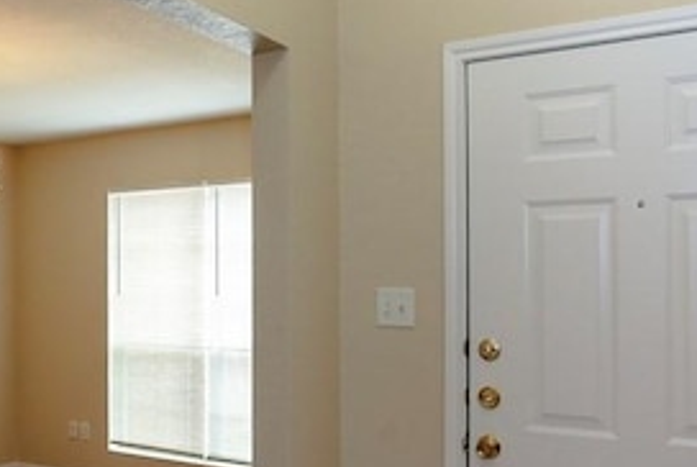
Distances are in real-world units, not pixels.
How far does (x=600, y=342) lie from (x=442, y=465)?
1.79 feet

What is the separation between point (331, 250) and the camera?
2.51 metres

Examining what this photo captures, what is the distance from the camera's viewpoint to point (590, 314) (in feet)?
7.52

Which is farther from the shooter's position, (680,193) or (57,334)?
(57,334)

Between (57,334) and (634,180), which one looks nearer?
(634,180)

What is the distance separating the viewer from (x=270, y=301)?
228 cm

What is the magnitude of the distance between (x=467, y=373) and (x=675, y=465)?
0.55 meters

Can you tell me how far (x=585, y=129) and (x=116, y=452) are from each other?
4164 millimetres

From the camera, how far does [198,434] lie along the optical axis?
17.0ft

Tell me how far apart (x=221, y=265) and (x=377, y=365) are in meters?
2.86

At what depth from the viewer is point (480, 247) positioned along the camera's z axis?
2397 millimetres

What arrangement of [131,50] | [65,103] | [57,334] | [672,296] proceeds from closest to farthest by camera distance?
[672,296] → [131,50] → [65,103] → [57,334]

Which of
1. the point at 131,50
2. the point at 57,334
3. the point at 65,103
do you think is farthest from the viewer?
the point at 57,334

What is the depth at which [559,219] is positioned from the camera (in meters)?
2.34

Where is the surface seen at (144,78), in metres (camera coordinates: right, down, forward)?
(-1.07, -0.80, 4.19)

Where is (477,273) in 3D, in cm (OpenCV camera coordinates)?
(35, 12, 239)

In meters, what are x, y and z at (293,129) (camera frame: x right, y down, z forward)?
(-0.17, -0.29, 2.34)

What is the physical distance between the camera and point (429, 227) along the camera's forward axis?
2449 millimetres

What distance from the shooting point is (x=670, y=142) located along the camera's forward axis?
2260mm

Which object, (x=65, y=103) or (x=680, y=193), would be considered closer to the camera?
(x=680, y=193)

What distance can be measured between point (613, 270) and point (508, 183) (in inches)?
14.0

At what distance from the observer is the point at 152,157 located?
5400 millimetres

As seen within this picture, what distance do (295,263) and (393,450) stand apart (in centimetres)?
65
